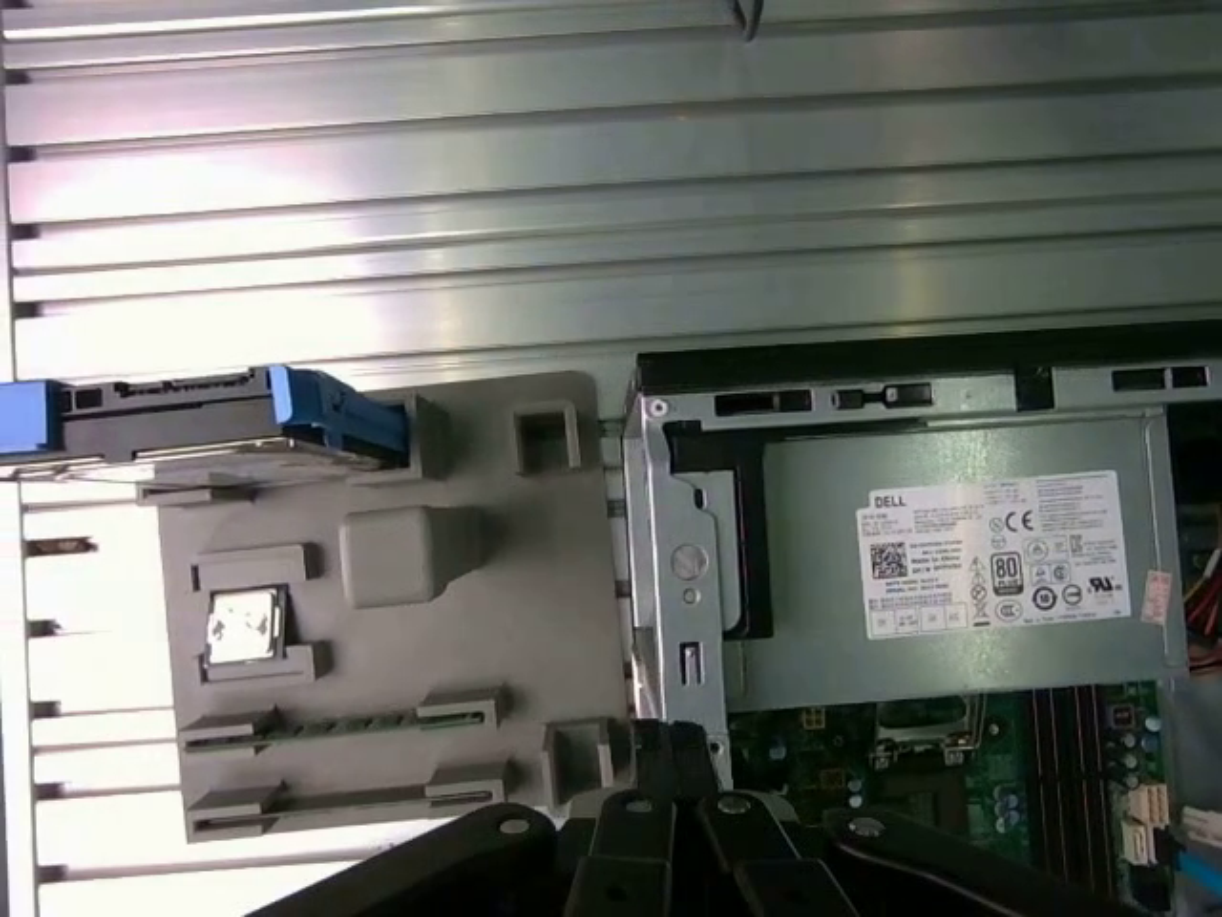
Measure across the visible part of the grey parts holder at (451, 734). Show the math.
True span ≈ 21.7 cm
Opposite edges: (169, 627), (614, 585)
Span in pixels = sqrt((614 - 169)^2 + (627 - 585)^2) = 447 px
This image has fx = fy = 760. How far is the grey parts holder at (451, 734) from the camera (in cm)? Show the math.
Depth = focal length * true span / span in pixels = 760 * 21.7 / 447 = 36.9 cm
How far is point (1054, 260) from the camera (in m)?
0.38
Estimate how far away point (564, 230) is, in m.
0.38
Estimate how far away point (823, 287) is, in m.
0.38
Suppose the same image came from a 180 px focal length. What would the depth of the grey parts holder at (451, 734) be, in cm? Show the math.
Depth = focal length * true span / span in pixels = 180 * 21.7 / 447 = 8.7 cm
